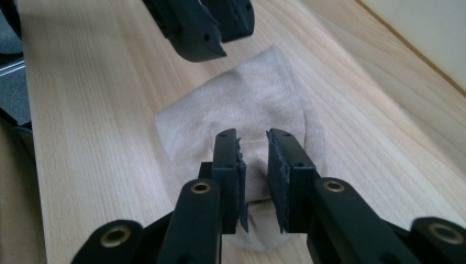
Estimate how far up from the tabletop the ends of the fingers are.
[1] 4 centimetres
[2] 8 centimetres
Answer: [1]
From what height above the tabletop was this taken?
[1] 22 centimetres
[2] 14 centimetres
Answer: [2]
